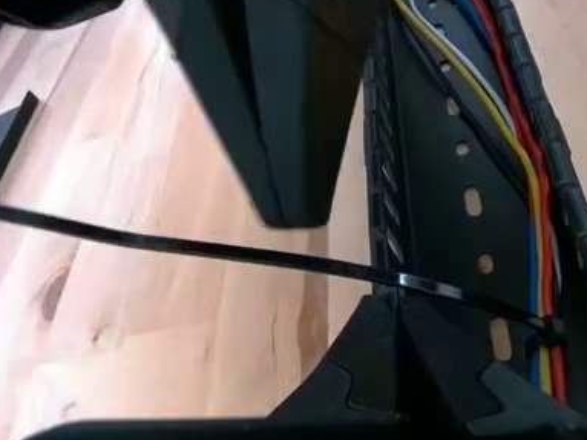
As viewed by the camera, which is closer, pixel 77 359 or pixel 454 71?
pixel 454 71

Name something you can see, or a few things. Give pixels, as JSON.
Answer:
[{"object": "ziptie", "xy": [137, 238]}]

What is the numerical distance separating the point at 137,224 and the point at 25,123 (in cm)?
16.7

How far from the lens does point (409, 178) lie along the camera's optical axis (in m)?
0.164

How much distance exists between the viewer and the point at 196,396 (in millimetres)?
173

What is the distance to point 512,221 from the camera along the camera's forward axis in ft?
0.457

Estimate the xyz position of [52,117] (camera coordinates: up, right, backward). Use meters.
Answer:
(0.066, -0.153, -0.341)

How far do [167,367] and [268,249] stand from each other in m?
0.057

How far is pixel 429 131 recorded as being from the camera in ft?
0.562

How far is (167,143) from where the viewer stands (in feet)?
0.872

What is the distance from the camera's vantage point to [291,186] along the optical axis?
0.311 ft

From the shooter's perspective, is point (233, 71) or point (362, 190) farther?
point (362, 190)

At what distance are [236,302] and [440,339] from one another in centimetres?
11.7

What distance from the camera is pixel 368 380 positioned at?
6.6 cm

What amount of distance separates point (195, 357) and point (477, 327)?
0.103 meters

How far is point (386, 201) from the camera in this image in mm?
148

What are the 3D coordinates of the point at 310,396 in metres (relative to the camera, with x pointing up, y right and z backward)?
(-0.022, 0.002, -0.063)

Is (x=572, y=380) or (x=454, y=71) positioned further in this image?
(x=454, y=71)
